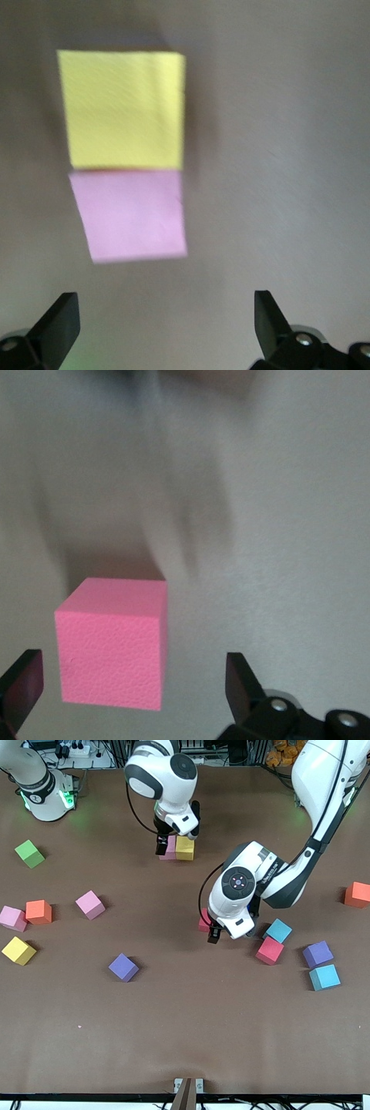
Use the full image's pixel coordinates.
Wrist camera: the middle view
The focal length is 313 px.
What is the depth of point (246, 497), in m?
0.201
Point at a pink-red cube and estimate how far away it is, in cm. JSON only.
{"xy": [112, 642], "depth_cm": 17.1}
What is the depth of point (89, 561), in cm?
22.5
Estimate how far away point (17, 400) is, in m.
0.203
